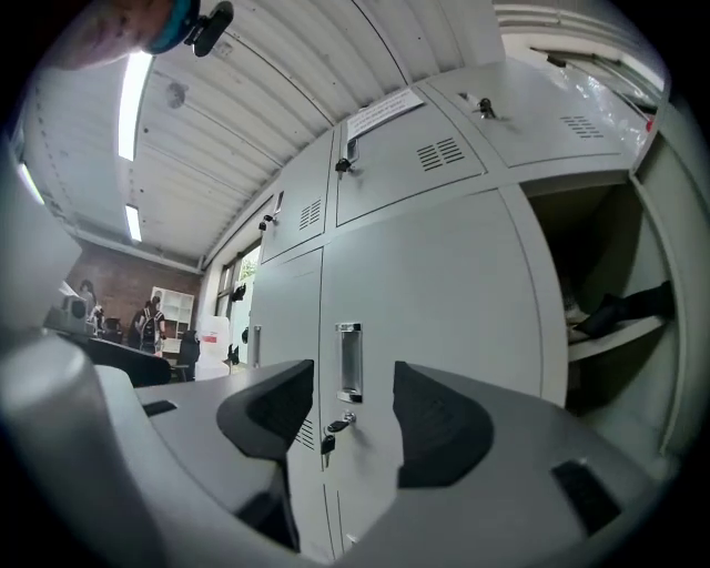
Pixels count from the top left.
From the camera, how far is the surface at x=392, y=158?
27.4 cm
From the camera, how far is the surface at x=298, y=203?
42.3 cm
From the camera, how far is the handle at x=350, y=361?
22.3 cm
From the camera, how far is the surface at x=227, y=253?
280.9 cm
From the camera, how far is the surface at x=371, y=194?
28.0 cm
From the camera, how far is the surface at x=445, y=202?
20.1 cm
Check: the surface at x=301, y=379 nearer than 15 cm to camera? Reply YES or NO.
YES
